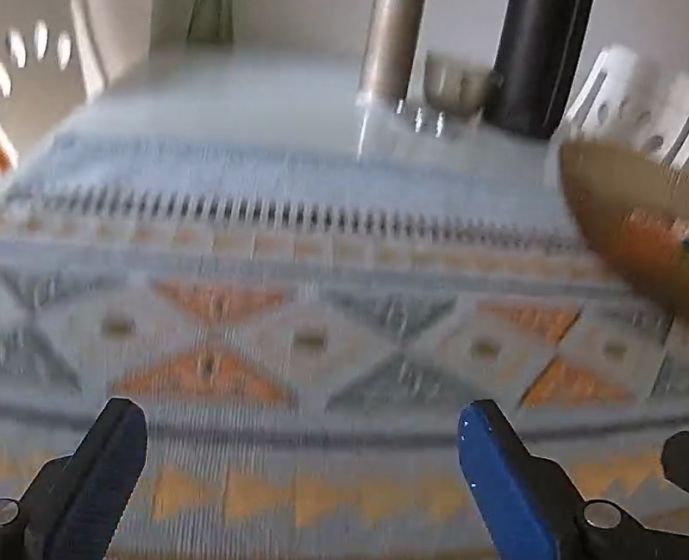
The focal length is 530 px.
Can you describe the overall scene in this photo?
A table is covered with a patterned cloth in blue, orange, yellow and grey. Toward the back stand a tan cylinder, a small bowl or cup and a tall black cylinder, with part of a brown bowl at the right. Two dark gripper fingers with blue inner faces reach in from the bottom.
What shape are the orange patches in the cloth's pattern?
Triangles
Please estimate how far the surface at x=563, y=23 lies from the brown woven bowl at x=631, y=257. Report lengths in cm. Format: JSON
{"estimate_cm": 42}
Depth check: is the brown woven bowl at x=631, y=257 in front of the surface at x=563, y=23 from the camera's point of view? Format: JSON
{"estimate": true}
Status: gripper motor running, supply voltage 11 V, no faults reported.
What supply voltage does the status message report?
11 V
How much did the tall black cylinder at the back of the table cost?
The photo doesn't show its price, so I can't tell.
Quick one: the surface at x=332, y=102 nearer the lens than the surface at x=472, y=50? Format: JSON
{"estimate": true}
